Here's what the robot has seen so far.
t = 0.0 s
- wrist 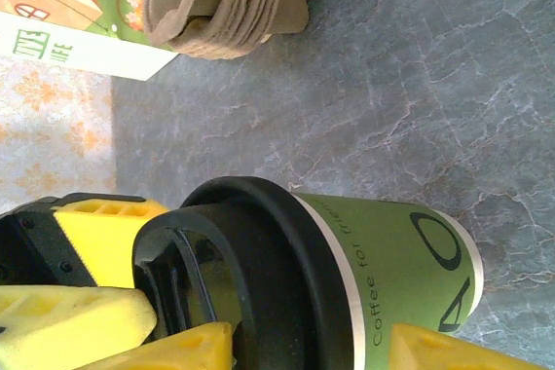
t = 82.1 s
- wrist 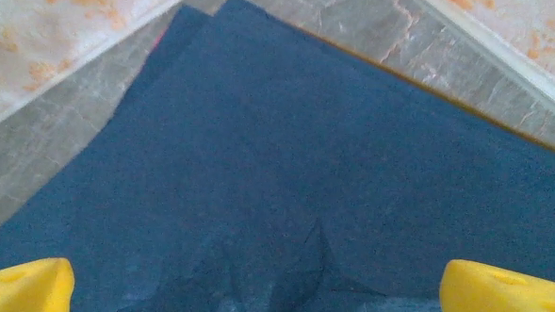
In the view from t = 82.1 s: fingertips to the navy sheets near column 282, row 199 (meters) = 0.046
